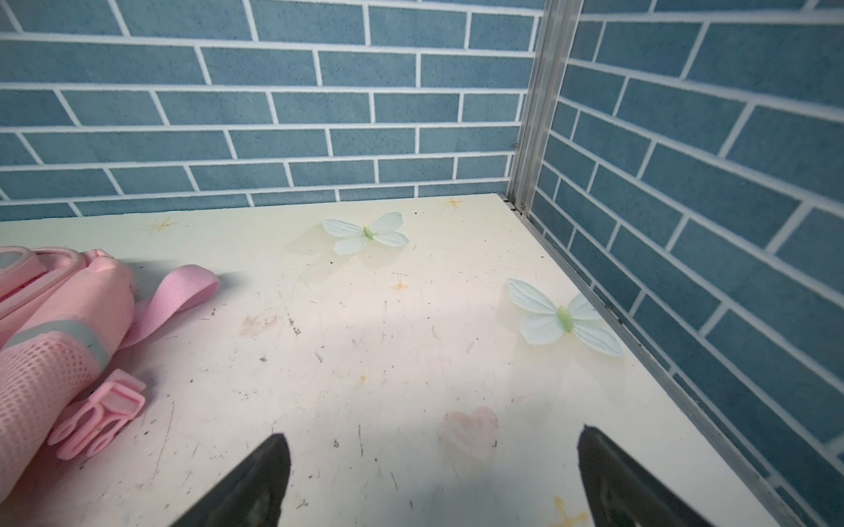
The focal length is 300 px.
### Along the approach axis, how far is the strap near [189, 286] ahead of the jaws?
~0.155 m.

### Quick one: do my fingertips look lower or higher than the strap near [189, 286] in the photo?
Lower.

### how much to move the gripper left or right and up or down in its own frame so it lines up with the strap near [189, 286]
Left by 0.195 m; down by 0.030 m.

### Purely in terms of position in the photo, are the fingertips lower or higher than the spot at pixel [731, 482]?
Higher.

